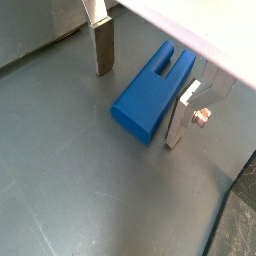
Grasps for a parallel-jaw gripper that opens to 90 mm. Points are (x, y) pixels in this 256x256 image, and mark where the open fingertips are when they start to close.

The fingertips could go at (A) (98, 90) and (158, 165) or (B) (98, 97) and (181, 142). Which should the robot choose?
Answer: B

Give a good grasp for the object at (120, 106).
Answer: [[132, 71], [186, 108]]

